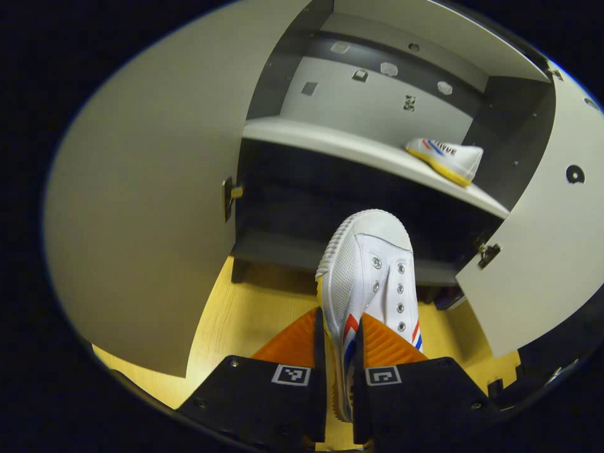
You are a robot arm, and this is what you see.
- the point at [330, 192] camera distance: 20.5 inches
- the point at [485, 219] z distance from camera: 10.7 inches
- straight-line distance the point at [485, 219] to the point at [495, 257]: 3.7 inches
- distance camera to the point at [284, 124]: 10.7 inches
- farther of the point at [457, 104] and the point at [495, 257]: the point at [457, 104]
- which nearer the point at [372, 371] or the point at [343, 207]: the point at [372, 371]
